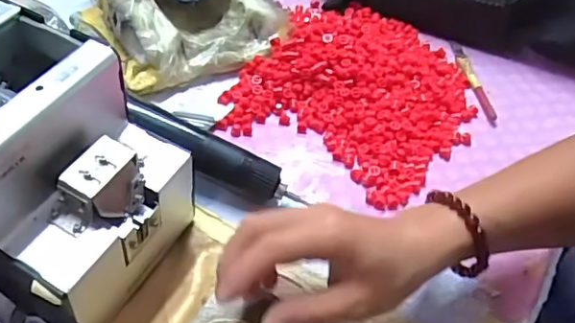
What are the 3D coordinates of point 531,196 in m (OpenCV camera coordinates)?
(0.146, 0.020, 0.366)

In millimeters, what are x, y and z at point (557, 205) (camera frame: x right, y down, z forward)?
(161, 25, 367)

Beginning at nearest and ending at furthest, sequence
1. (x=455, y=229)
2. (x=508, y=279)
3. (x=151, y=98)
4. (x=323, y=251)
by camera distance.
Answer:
(x=323, y=251) < (x=455, y=229) < (x=508, y=279) < (x=151, y=98)

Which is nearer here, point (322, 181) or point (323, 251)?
point (323, 251)

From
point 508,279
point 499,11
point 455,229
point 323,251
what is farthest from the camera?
point 499,11

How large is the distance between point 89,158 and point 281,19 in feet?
0.99

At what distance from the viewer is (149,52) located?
1.661 ft

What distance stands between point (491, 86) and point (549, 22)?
85 mm

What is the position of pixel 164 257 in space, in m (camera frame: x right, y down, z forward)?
(-0.089, 0.069, 0.407)

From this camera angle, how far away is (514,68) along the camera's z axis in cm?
60.6

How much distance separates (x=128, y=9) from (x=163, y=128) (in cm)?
15.2

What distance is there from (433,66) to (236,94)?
0.648ft

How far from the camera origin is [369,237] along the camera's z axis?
324mm

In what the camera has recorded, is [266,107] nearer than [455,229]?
No

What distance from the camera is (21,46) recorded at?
0.39m

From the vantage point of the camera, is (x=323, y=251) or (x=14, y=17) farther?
(x=14, y=17)

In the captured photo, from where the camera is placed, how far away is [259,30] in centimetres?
56.3

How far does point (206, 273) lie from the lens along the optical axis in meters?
0.40

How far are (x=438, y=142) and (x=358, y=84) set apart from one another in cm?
8.5

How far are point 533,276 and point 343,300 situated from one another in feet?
0.61

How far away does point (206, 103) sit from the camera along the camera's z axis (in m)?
0.53

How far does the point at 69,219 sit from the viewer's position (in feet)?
1.10

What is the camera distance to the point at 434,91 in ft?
1.79
